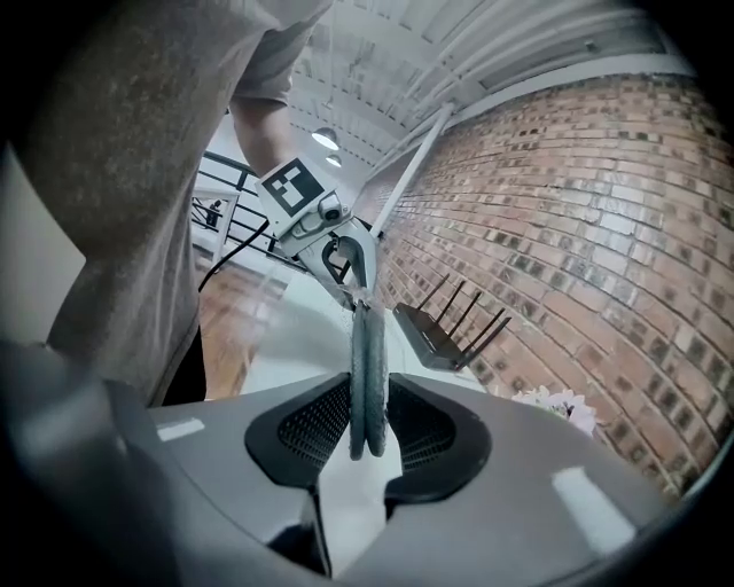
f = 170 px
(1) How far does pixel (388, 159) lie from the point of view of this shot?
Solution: 322.9 centimeters
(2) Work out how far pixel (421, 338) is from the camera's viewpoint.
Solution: 42.9 centimeters
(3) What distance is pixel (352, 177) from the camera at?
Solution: 427.1 centimeters
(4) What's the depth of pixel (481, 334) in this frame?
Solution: 46.1 centimeters
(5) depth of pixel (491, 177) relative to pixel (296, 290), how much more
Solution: 28.5 centimeters
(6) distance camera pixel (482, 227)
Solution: 67.2 centimeters
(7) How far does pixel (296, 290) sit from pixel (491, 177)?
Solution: 103.5 centimeters
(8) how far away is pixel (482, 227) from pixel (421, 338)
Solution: 59.9 centimeters
